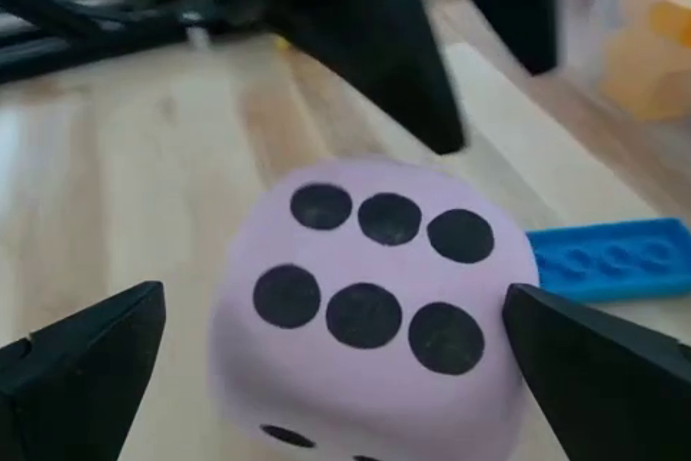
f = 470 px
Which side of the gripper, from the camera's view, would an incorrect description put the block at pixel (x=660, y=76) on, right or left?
Left
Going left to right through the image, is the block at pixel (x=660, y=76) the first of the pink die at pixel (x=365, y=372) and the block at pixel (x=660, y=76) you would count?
No
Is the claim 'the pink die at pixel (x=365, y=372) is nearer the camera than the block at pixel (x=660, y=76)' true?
Yes
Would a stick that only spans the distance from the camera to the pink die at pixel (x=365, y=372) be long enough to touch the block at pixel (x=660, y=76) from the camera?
No
